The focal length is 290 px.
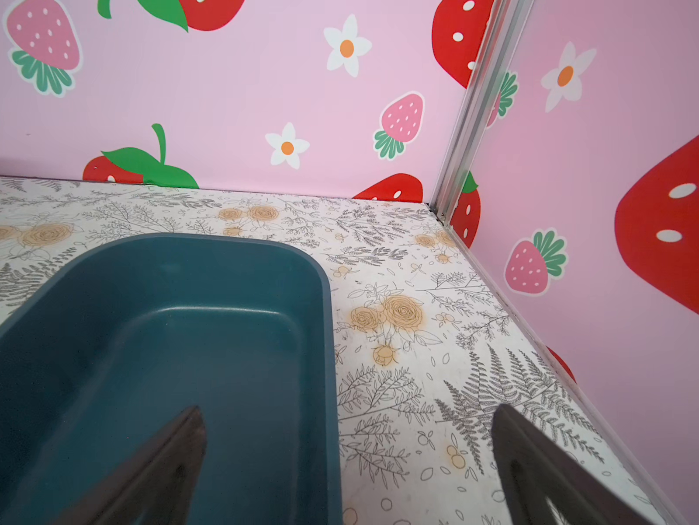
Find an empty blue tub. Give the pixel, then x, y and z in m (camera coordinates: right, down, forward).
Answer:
[205, 318], at (-0.116, 0.042, 0.235)

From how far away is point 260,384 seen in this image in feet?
0.67

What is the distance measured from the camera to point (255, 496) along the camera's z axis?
158mm

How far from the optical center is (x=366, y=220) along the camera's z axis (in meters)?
0.41

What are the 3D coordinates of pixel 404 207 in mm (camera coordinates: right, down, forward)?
(86, -83, 464)

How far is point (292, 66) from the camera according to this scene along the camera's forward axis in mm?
379

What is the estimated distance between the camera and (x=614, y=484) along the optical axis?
0.650 ft

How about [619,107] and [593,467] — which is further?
[619,107]

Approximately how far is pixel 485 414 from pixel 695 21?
0.31 metres

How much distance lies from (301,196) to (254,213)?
85mm

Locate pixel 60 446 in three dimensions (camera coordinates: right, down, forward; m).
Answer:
(-0.156, 0.092, 0.159)

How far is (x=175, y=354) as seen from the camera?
0.21 metres

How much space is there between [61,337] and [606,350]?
0.42 metres

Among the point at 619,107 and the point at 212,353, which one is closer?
the point at 212,353

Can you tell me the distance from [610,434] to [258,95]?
1.643ft

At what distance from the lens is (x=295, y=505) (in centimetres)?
15.5

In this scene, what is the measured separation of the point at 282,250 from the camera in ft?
0.71

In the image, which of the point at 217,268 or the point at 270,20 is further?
the point at 270,20
